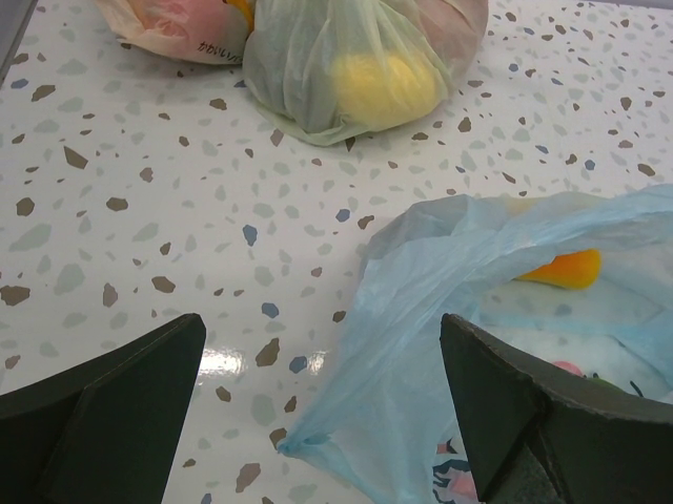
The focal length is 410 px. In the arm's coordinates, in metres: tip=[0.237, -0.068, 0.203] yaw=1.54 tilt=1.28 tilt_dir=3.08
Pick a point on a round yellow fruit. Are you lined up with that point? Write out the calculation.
Round yellow fruit: pixel (386, 91)
Where the gripper would land if lowered vertically: (304, 390)
Error right in the picture ≈ 0.060 m
Error up in the picture ≈ 0.240 m
Picture right, in the arm's axes = (cos(yaw), sin(yaw)) = (cos(1.54), sin(1.54)) = (0.031, 1.000)
Picture up, in the arm's axes = (-sin(yaw), cos(yaw)) = (-1.000, 0.031)
Move = error right * picture right + error up * picture up = 0.060 * (0.031, 1.000) + 0.240 * (-1.000, 0.031) = (-0.238, 0.067) m
Target = tip + move = (0.237, -0.068) + (-0.238, 0.067) = (-0.001, -0.001) m
Distance to move = sqrt((-0.238)^2 + 0.067^2) = 0.247 m
Lined up (within 0.02 m)? 0.247 >= 0.02, so no
